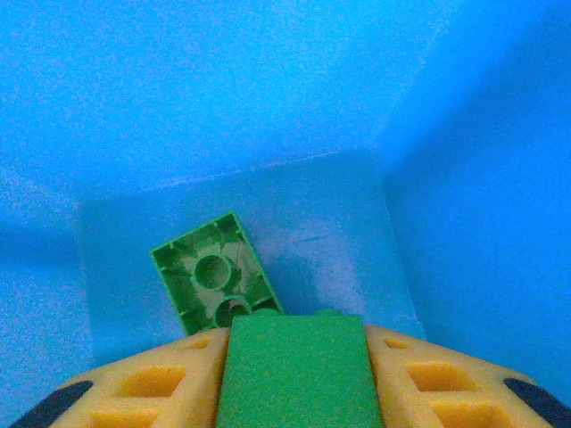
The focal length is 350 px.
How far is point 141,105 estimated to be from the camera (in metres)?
0.102

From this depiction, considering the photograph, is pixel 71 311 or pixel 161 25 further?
pixel 71 311

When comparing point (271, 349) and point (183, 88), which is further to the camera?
point (183, 88)

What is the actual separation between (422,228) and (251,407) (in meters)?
0.080

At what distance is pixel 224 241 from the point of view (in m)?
0.132

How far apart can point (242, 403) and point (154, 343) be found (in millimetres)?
83

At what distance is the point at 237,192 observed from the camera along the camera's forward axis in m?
0.144

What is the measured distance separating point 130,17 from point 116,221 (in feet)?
0.289

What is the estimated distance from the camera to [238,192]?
14.4 cm

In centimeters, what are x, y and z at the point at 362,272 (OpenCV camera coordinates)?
(2.9, 2.3, 13.7)

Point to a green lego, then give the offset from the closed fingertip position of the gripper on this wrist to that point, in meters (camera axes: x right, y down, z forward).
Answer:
[296, 375], offset (0.000, -0.004, -0.027)

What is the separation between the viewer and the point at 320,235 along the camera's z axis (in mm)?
140

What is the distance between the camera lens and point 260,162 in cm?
14.3

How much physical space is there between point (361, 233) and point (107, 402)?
0.104 metres

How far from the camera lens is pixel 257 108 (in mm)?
113

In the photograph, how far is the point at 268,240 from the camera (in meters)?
0.140

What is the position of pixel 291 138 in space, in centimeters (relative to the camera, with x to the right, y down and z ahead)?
(0.1, -2.9, 13.3)

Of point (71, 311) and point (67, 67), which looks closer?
point (67, 67)
